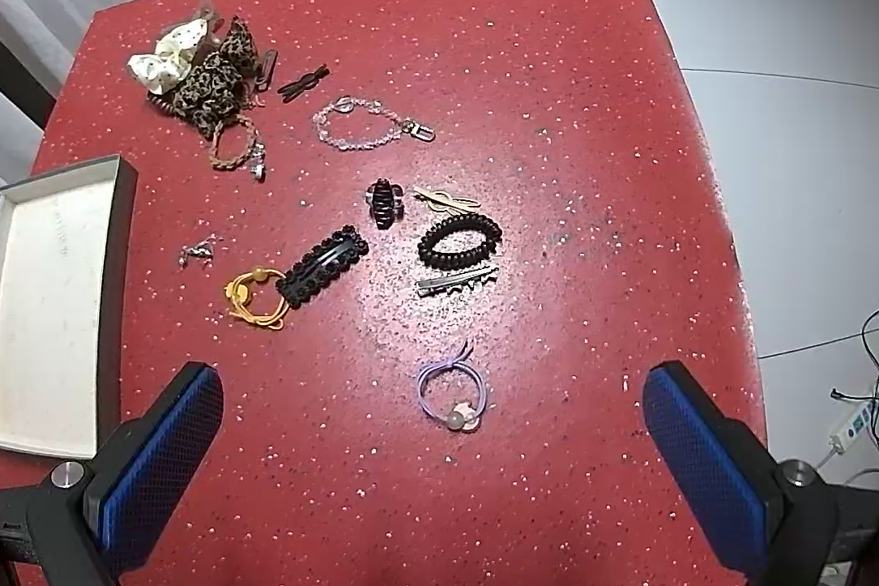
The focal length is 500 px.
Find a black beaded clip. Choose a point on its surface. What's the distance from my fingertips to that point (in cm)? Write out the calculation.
Where the fingertips would meet: pixel (434, 363), depth ≈ 12.9 cm
Black beaded clip: pixel (343, 247), depth ≈ 40.4 cm
Forward = object depth − fingertip depth = 40.4 − 12.9 = 27.5 cm
Right of the fingertips ≈ -7.2 cm
Down from the fingertips ≈ -1.8 cm
Distance = √(forward² + right² + down²) = √(27.5² + (-7.2)² + (-1.8)²) = 28.5 cm
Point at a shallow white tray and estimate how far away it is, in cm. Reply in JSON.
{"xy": [49, 295], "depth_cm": 40.5}
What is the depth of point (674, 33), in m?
1.21
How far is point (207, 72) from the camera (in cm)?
45.0
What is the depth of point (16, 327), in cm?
39.3
